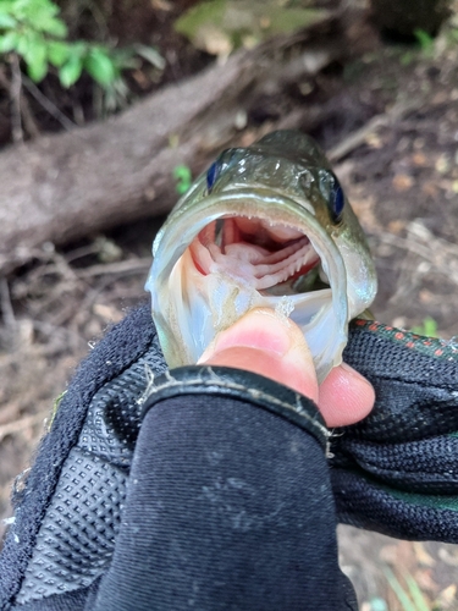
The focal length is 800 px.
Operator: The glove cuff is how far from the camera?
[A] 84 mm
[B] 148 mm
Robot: [B] 148 mm
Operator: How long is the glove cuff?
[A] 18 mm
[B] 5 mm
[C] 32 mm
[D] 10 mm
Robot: [C] 32 mm
